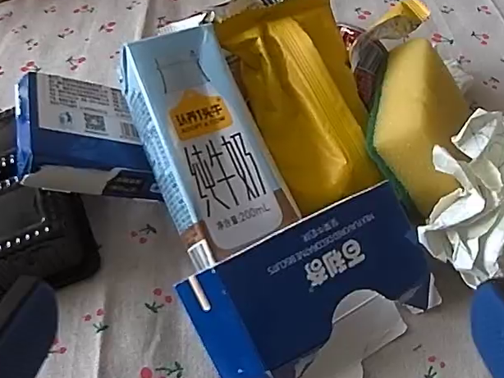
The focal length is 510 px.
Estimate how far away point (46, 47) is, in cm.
36.2
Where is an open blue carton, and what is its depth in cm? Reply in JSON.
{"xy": [309, 300], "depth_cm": 19.2}
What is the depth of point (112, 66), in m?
0.342
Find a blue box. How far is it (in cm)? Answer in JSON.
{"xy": [79, 136], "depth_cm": 23.1}
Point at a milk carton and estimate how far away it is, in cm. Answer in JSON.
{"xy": [202, 144], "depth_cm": 22.3}
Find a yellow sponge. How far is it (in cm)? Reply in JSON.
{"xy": [415, 111], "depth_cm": 22.9}
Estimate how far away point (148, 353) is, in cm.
21.1
